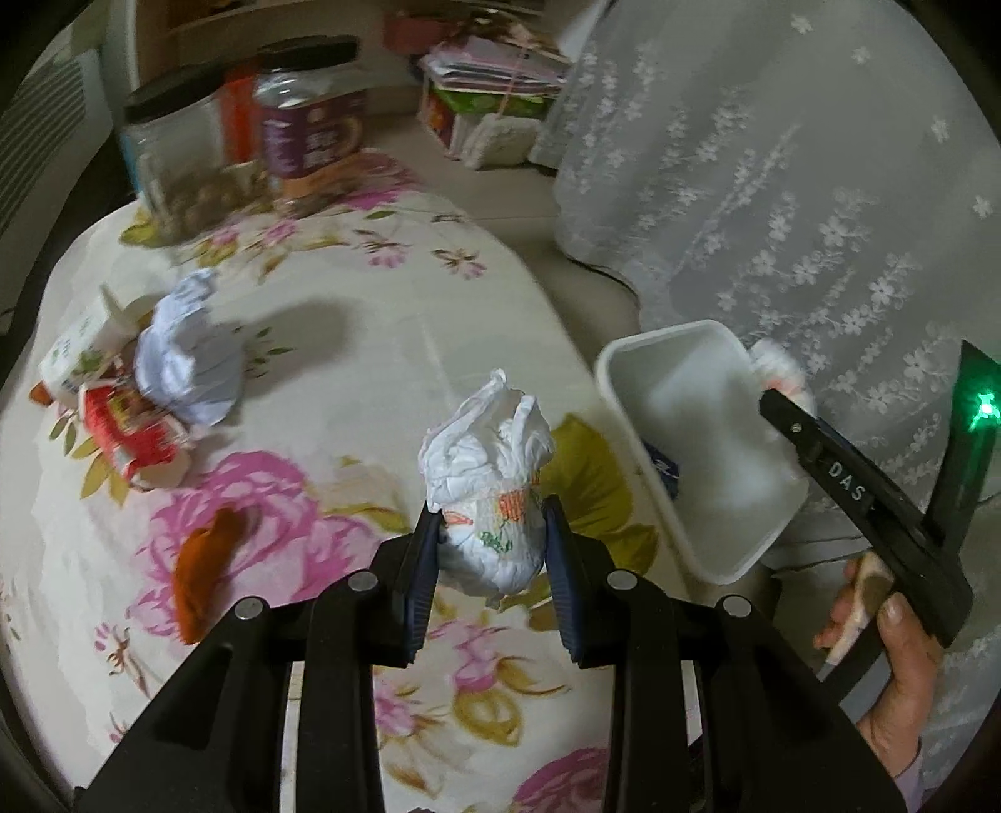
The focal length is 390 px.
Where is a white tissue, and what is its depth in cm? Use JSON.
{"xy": [477, 461], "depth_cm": 10.6}
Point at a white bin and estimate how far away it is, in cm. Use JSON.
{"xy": [682, 388], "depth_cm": 45.0}
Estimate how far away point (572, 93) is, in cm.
65.1
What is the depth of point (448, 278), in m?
0.299
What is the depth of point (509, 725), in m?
0.171
